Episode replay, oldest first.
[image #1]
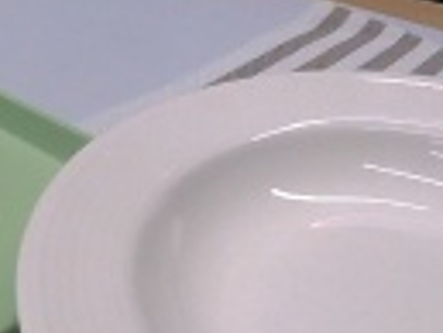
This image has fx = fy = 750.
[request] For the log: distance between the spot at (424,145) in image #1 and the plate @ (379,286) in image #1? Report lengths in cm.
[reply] About 6.4 cm, straight-line.
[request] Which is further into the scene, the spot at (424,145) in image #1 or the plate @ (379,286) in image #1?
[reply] The spot at (424,145) in image #1 is farther.
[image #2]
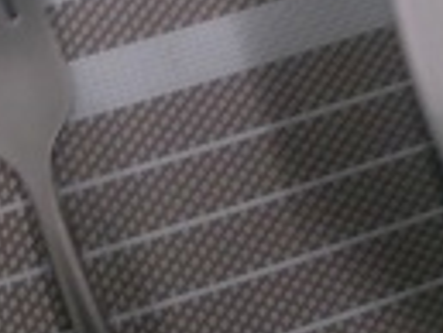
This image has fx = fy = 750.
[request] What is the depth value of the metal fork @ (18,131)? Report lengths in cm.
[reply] 13.8 cm from the camera.
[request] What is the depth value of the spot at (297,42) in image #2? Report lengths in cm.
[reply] Estimated at 14.6 cm.
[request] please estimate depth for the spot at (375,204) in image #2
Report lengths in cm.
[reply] 14.8 cm from the camera.
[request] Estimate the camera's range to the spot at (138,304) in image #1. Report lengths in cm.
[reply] I'd estimate 20.0 cm.
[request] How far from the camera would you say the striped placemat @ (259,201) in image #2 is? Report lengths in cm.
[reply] I'd say 14.5 cm.
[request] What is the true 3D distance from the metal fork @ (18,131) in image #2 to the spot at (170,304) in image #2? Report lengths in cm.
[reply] About 4.3 cm, straight-line.
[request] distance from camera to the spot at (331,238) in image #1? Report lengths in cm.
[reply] It's 25.6 cm away.
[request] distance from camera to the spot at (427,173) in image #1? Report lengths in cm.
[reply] Roughly 27.4 cm.
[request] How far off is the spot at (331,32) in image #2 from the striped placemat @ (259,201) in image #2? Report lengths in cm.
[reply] I'd say 3.6 cm.
